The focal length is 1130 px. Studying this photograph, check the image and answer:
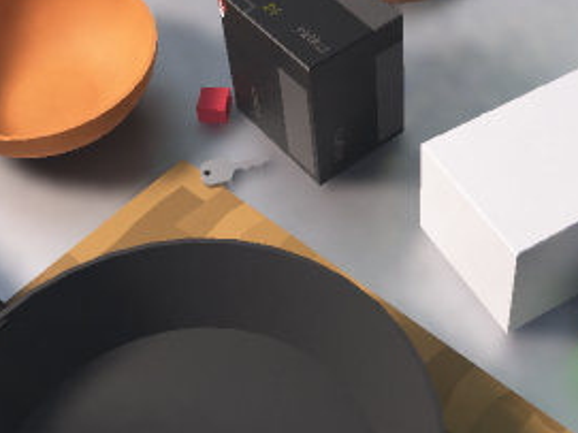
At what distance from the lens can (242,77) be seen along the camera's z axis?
652 mm

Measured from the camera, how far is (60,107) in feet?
2.275

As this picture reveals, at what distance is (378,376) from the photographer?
0.540 m

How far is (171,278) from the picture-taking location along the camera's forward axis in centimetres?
57.7

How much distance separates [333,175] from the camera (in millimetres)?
646

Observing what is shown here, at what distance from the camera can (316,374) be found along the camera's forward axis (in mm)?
564

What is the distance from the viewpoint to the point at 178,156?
667 millimetres

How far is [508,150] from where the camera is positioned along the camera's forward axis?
1.833 feet
